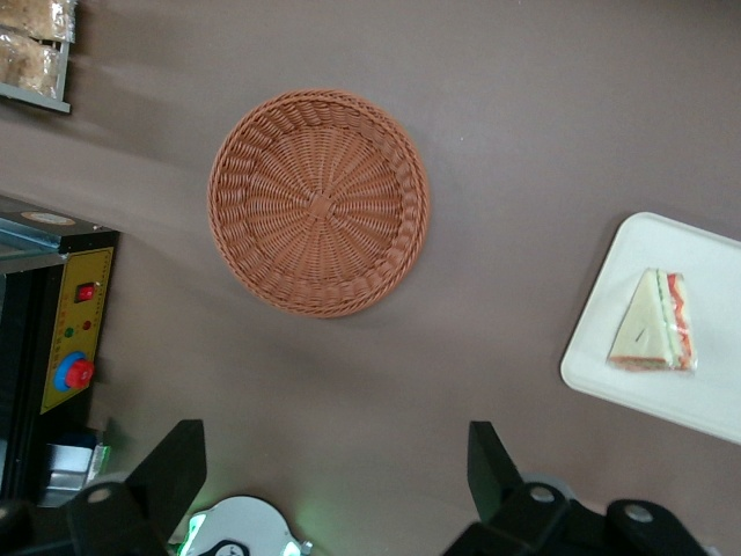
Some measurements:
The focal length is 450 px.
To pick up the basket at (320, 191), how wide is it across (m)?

0.29m

